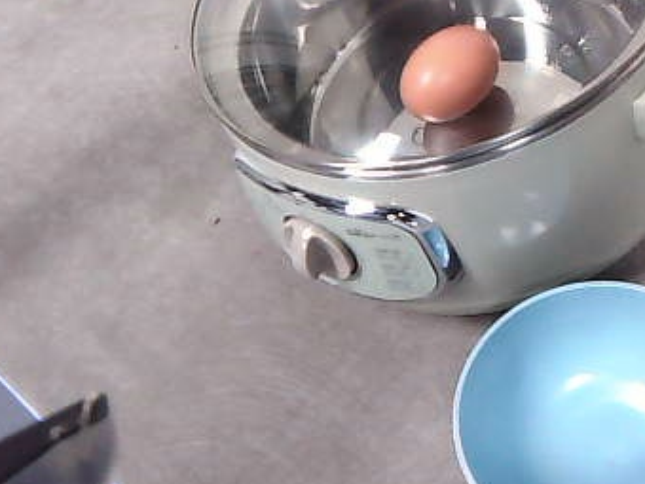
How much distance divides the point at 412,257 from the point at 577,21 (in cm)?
19.0

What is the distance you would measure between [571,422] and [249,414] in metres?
0.17

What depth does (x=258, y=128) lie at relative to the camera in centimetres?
38.9

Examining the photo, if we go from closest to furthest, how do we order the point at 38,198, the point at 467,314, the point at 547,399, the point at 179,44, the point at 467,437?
the point at 467,437 → the point at 547,399 → the point at 467,314 → the point at 38,198 → the point at 179,44

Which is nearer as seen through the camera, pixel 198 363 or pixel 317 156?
pixel 317 156

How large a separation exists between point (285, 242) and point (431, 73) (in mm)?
115

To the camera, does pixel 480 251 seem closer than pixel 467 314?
Yes

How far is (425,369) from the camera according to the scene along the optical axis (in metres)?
0.44

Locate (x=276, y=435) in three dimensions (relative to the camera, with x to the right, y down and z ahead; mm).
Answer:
(-24, 100, 447)

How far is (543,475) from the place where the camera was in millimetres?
372

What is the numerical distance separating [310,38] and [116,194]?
0.640ft

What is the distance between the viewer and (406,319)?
1.503ft

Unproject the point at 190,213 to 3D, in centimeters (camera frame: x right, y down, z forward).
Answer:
(-8.3, -1.8, 55.9)

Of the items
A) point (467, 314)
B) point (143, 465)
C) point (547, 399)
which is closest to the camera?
point (547, 399)

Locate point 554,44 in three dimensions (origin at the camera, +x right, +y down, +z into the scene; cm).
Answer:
(13.2, -11.3, 47.8)

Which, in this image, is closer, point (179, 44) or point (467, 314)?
point (467, 314)

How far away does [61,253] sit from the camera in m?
0.58

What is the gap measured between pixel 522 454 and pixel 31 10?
1.902 feet

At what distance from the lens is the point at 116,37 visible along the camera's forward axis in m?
0.69

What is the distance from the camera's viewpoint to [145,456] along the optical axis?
469mm

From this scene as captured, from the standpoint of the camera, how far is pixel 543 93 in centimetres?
48.2

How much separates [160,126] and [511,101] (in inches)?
10.29

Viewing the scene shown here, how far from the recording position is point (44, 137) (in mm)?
652
